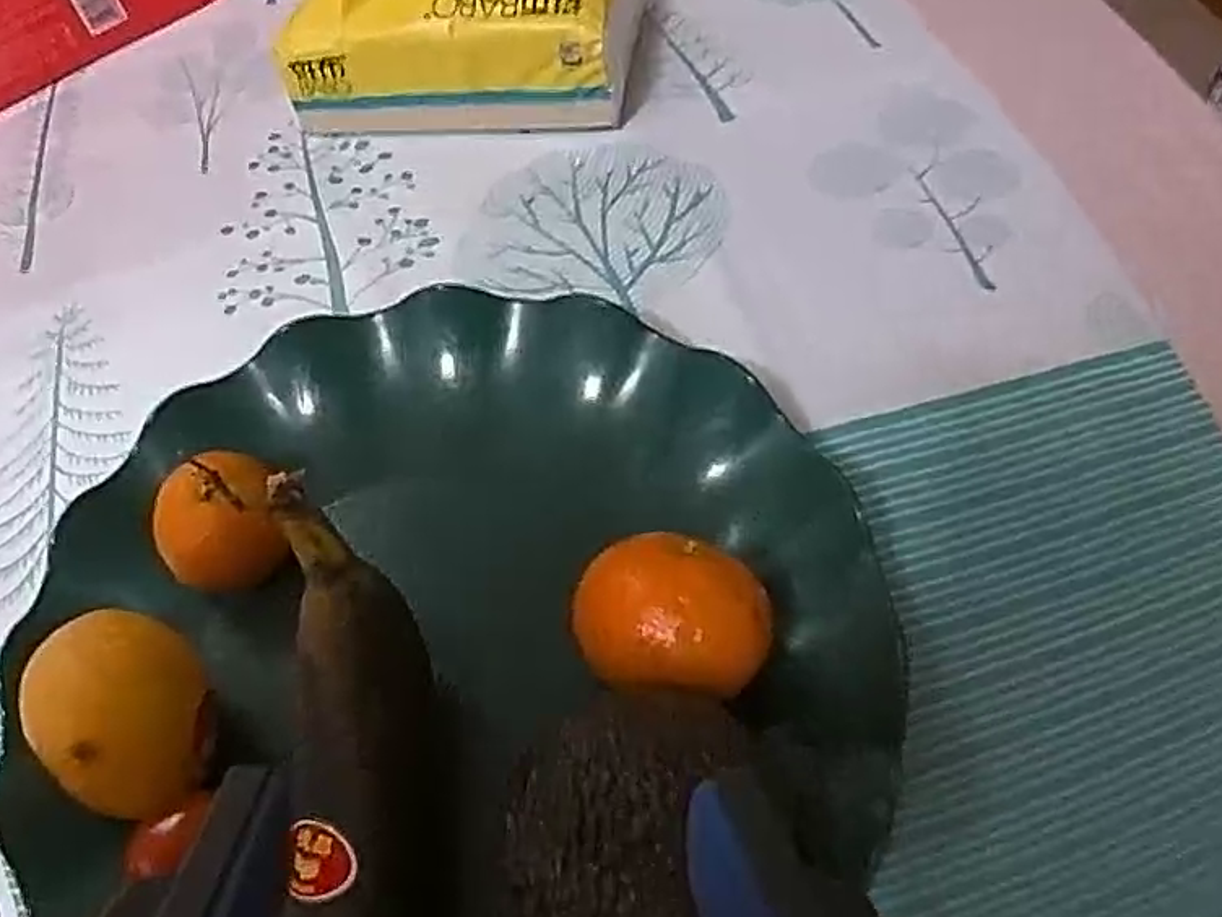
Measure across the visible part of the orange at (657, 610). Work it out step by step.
True size ≈ 4.6 cm
Opposite edges: (572, 601), (772, 624)
Size in pixels = √((772 - 572)² + (624 - 601)²) = 201 px
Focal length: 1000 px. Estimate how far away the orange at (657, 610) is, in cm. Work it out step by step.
Distance from the camera = focal length · true size / size in pixels = 1000 · 4.6 / 201 = 22.9 cm
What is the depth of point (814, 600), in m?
0.234
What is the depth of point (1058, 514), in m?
0.251
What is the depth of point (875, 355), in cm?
28.8
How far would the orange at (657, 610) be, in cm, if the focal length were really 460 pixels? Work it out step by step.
Distance from the camera = focal length · true size / size in pixels = 460 · 4.6 / 201 = 10.5 cm
